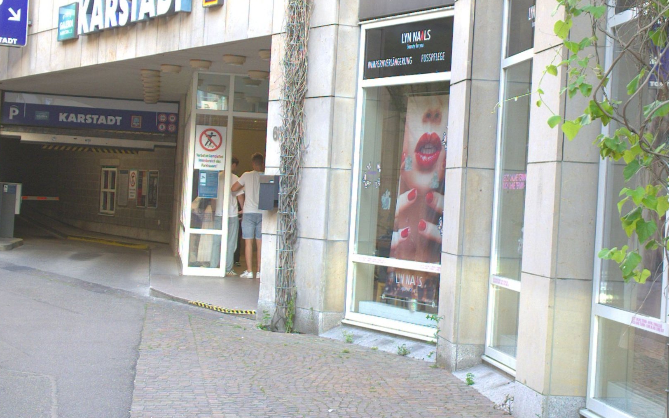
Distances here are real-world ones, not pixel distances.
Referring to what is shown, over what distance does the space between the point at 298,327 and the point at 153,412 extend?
5560 mm

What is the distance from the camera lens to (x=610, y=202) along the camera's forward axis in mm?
8898

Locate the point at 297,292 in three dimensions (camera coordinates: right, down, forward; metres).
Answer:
(-0.40, 0.89, 15.18)

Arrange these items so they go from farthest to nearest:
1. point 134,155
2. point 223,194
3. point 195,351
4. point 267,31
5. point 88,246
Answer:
1. point 134,155
2. point 88,246
3. point 223,194
4. point 267,31
5. point 195,351

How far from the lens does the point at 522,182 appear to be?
459 inches

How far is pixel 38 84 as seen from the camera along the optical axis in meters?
26.3

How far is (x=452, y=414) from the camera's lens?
32.5ft

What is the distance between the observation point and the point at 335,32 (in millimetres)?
14833

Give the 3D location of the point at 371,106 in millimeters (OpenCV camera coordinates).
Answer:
(383, -1057, 14711)

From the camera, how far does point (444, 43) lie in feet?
43.4

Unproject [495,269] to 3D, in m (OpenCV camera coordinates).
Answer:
(1.37, 0.51, 12.01)

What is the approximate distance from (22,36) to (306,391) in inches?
588

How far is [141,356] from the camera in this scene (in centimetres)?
1250

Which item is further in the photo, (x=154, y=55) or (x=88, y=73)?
(x=88, y=73)

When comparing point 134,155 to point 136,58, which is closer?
point 136,58

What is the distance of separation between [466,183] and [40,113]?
18143 millimetres

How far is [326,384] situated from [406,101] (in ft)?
19.5

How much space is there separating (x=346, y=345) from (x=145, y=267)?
440 inches

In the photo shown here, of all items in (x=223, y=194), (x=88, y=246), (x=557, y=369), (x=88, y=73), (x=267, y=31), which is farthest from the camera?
(x=88, y=246)

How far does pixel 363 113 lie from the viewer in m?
14.8

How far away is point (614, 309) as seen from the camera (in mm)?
8933

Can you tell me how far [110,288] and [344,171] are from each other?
661 cm

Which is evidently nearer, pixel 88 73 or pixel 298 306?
pixel 298 306
